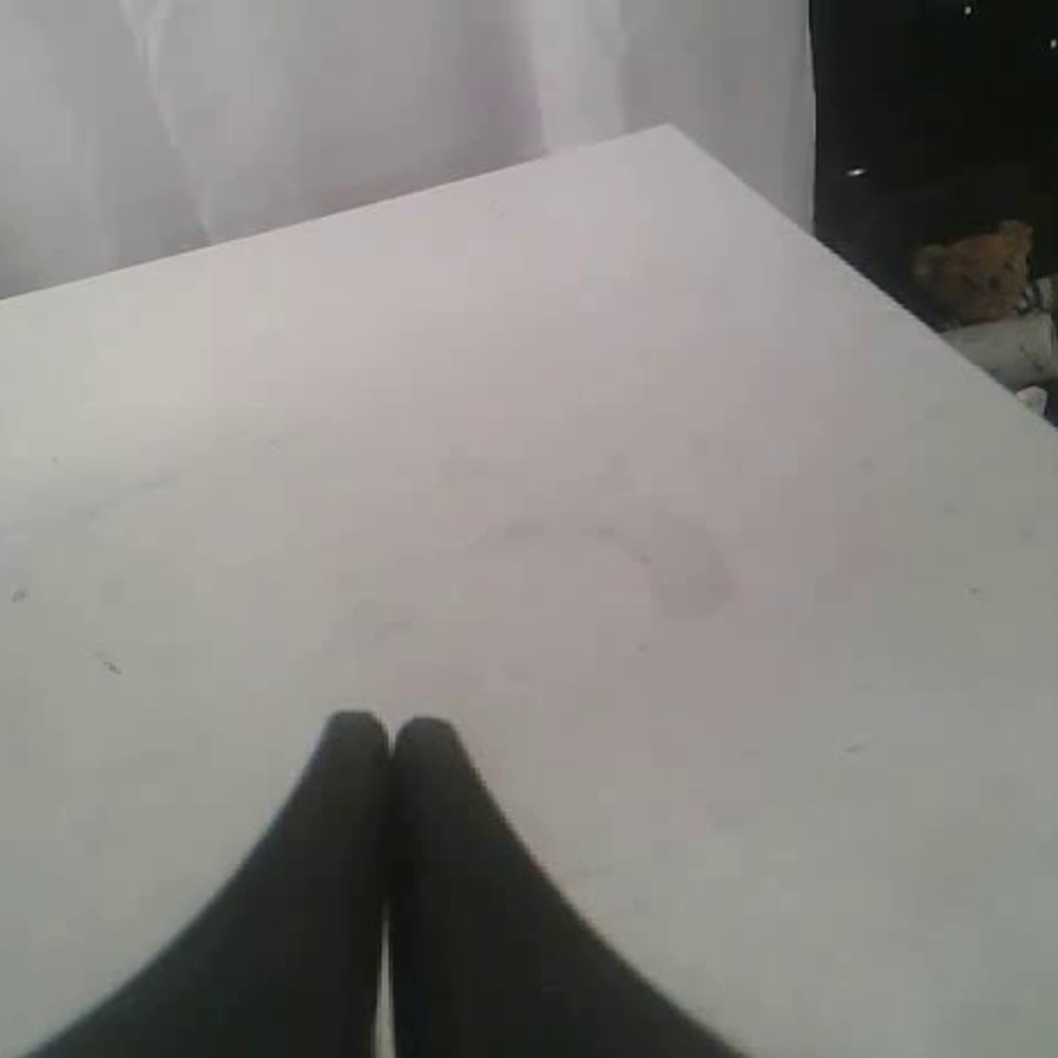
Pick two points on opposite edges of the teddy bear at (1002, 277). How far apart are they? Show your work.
Real size ≈ 11.0 cm
Opposite edges: (996, 234), (1008, 317)
Apparent size = √((1008 - 996)² + (317 - 234)²) = 84 px
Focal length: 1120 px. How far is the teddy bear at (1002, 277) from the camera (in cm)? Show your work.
Depth = focal length · real size / apparent size = 1120 · 11.0 / 84 = 146.7 cm
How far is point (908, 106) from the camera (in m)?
1.87
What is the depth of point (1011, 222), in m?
1.51
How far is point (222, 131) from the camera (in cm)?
73.1
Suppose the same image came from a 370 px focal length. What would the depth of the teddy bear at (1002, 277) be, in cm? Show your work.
Depth = focal length · real size / apparent size = 370 · 11.0 / 84 = 48.5 cm
